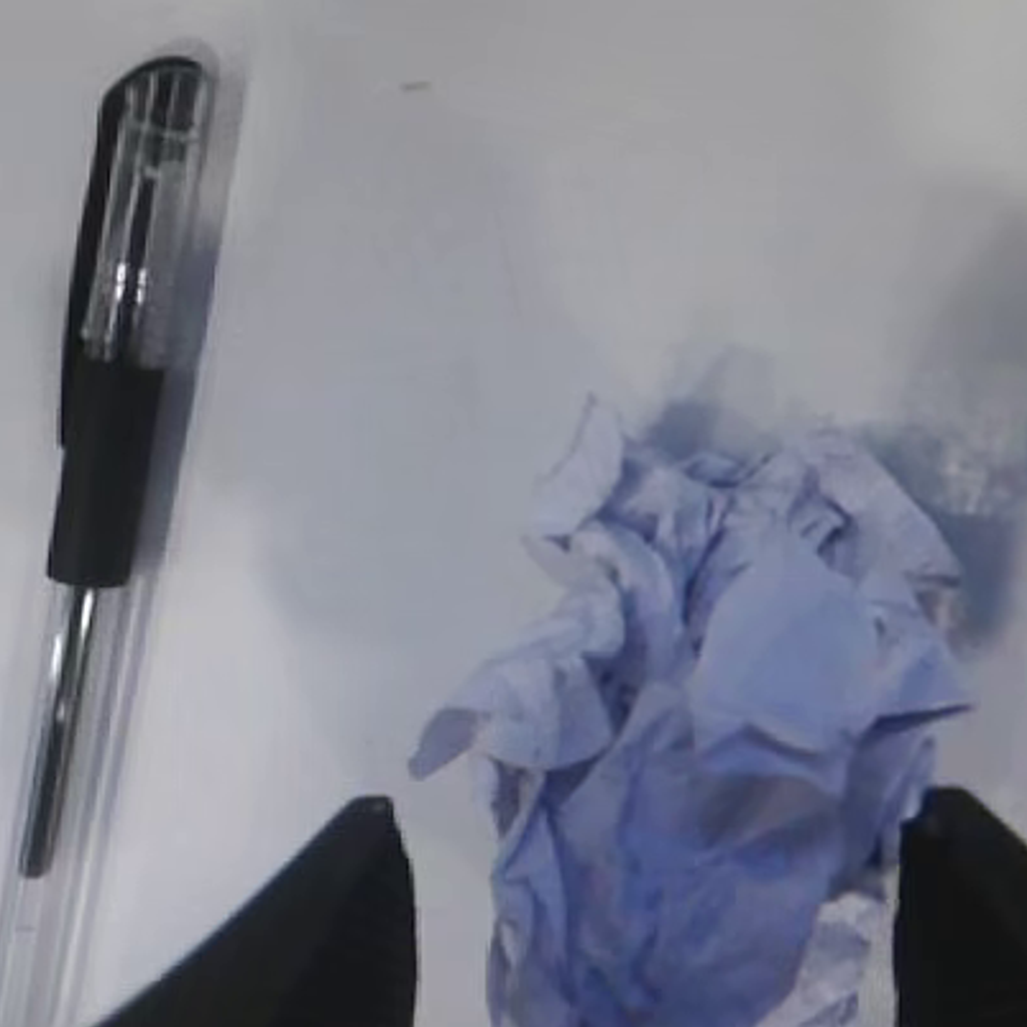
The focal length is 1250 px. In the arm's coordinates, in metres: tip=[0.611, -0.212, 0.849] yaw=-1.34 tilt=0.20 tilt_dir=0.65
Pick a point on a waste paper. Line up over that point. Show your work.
Waste paper: pixel (716, 767)
Spot straight below the gripper: (647, 810)
Offset right in the picture ≈ 0.007 m
Offset up in the picture ≈ 0.004 m
Picture right, in the arm's axes = (cos(yaw), sin(yaw)) = (cos(-1.34), sin(-1.34)) = (0.229, -0.973)
Picture up, in the arm's axes = (-sin(yaw), cos(yaw)) = (0.973, 0.229)
Move = offset right × picture right + offset up × picture up = 0.007 × (0.229, -0.973) + 0.004 × (0.973, 0.229) = (0.005, -0.006) m
Target = tip + move = (0.611, -0.212) + (0.005, -0.006) = (0.616, -0.218) m
Distance to move = √(0.005² + (-0.006)²) = 0.008 m
Lined up before the move (within 0.02 m)? 0.008 < 0.02, so yes
